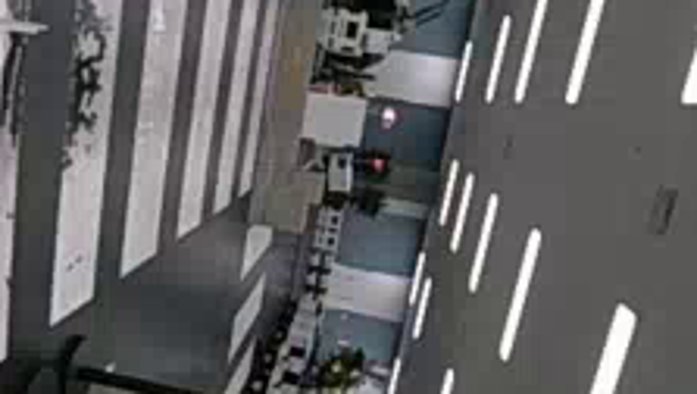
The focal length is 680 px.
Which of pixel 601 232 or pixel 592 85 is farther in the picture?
pixel 592 85

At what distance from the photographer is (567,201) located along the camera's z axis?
5873 millimetres

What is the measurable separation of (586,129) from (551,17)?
2.505 meters

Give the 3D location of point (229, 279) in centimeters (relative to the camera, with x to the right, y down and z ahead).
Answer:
(-111.9, 77.6, 625.3)

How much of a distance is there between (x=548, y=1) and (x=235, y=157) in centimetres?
442.5

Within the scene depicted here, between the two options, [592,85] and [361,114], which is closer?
[592,85]

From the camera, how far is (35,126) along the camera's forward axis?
2112 millimetres

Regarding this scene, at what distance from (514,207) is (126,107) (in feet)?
18.001

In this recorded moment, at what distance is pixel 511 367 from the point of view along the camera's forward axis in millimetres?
6379

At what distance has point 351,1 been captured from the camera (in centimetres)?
907.2

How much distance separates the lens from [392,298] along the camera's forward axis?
12689 millimetres

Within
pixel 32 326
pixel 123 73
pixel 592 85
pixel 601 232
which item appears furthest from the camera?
pixel 592 85

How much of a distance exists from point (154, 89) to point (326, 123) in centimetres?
574.9

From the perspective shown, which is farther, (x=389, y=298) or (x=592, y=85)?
(x=389, y=298)

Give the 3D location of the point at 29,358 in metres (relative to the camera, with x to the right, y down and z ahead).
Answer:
(-1.170, 0.590, 2.307)

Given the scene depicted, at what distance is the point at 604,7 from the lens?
236.14 inches

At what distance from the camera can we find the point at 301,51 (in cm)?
727.5

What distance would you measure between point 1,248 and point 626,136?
161.57 inches

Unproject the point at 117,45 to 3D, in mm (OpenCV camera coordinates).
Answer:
(-936, -618, 2684)

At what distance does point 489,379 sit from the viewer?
7016mm

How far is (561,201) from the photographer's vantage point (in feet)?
19.683

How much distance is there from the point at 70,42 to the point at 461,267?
323.84 inches

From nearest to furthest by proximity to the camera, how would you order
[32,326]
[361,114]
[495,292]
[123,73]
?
[32,326] < [123,73] < [495,292] < [361,114]
